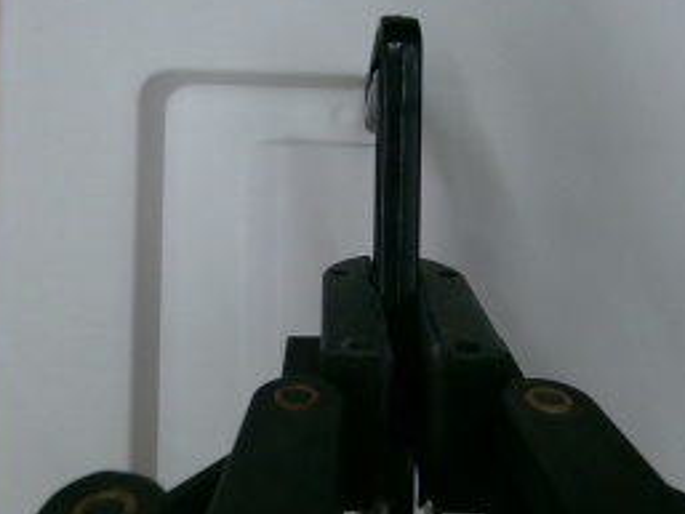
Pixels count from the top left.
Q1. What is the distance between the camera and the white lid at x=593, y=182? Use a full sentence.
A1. The camera is separated from the white lid at x=593, y=182 by 14.3 centimetres.

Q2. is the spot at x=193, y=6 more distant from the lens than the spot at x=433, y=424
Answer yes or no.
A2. Yes.

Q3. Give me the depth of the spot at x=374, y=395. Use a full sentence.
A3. The spot at x=374, y=395 appears at a camera distance of 7.6 centimetres.

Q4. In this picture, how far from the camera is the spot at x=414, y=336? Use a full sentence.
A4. In camera coordinates, the spot at x=414, y=336 has a depth of 9.0 centimetres.

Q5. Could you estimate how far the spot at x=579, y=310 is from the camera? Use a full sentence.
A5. The camera sees the spot at x=579, y=310 at a depth of 14.6 centimetres.

